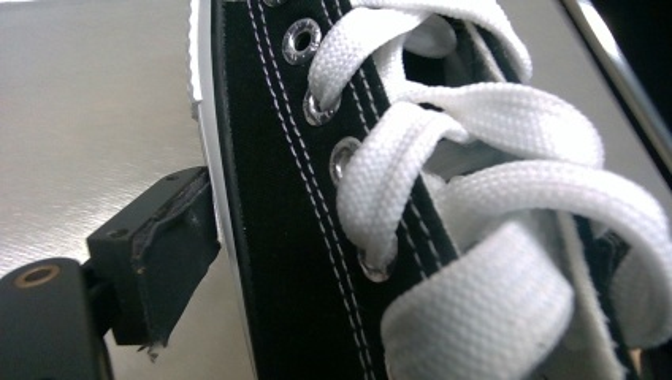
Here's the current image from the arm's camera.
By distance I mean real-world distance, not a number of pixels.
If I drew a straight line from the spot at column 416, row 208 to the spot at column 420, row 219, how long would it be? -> The Euclidean distance from the spot at column 416, row 208 to the spot at column 420, row 219 measures 0.002 metres.
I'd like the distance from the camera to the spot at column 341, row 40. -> The spot at column 341, row 40 sits 0.070 metres from the camera.
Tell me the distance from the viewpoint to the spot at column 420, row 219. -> The scene depth at the spot at column 420, row 219 is 0.060 metres.
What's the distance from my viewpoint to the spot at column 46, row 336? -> The scene depth at the spot at column 46, row 336 is 0.054 metres.
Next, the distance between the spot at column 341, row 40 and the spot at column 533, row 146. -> From the spot at column 341, row 40 to the spot at column 533, row 146 it is 0.042 metres.
